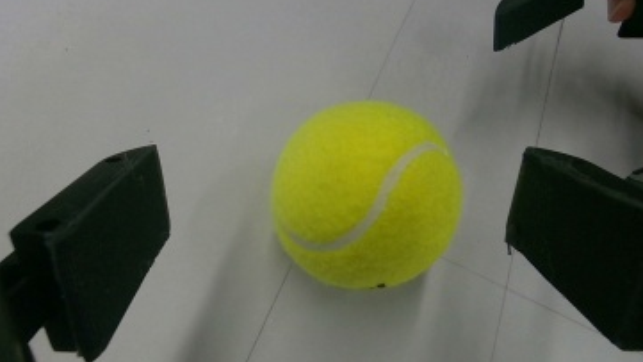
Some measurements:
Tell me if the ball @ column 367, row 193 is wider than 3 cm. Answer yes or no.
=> yes
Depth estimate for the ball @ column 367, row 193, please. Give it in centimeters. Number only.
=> 10.8
